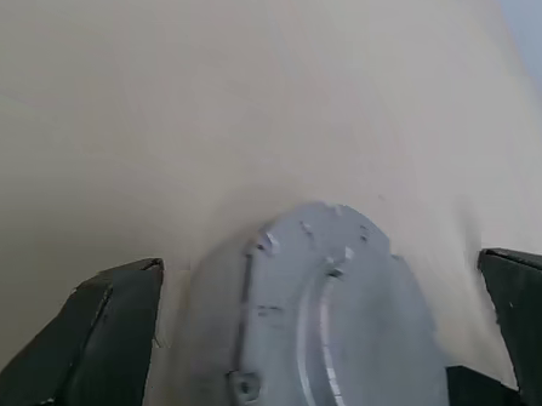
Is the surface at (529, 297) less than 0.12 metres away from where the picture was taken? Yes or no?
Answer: yes
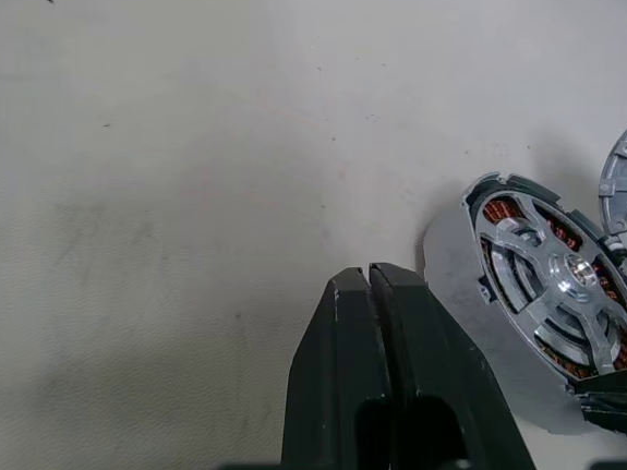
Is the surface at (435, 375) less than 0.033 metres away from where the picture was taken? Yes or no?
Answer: no
